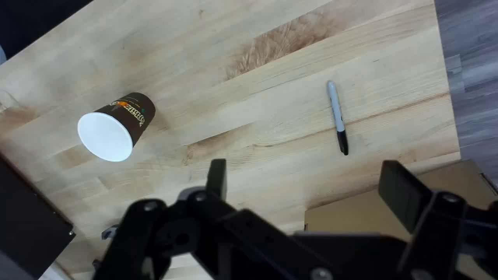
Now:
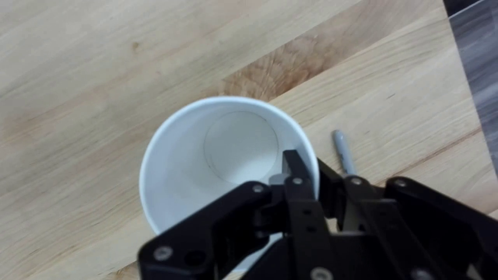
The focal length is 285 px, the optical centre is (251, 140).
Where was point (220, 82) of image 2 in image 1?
[252, 40]
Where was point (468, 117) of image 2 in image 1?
[439, 83]
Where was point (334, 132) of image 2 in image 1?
[328, 82]
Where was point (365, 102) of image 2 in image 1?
[354, 63]
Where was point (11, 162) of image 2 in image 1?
[133, 76]
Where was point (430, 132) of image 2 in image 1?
[404, 90]
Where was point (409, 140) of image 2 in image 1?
[386, 94]
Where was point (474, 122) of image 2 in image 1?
[443, 87]
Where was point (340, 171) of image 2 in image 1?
[329, 108]
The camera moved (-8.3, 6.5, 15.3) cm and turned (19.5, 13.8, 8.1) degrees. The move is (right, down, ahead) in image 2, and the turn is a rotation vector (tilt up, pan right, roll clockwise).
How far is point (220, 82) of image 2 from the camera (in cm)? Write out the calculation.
Same point in image 1: (252, 40)
Lens distortion: small
Corrected for the turn = (252, 40) rotated by (-19.5, -13.8, -8.1) degrees = (176, 145)
Parallax in y = 145 − 82 = 63 px
Pixels from centre = 145 − 140 = 5 px
Depth = (focal length × move down − pixels from centre × move ahead) ÷ parallax = (285 × 6.5 − 5 × 15.3) ÷ 63 = (1852.5 − 76.5) ÷ 63 = 1776 ÷ 63 = 28.2 cm
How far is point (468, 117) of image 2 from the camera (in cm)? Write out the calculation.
Same point in image 1: (439, 83)
Lens distortion: small
Corrected for the turn = (439, 83) rotated by (-19.5, -13.8, -8.1) degrees = (348, 164)
Parallax in x = 348 − 468 = -120 px
Pixels from centre = 348 − 251 = 97 px
Depth = (focal length × move right − pixels from centre × move ahead) ÷ parallax = (285 × (-8.3) − 97 × 15.3) ÷ (-120) = (-2365.5 − 1484.1) ÷ (-120) = -3849.6 ÷ (-120) = 32.1 cm
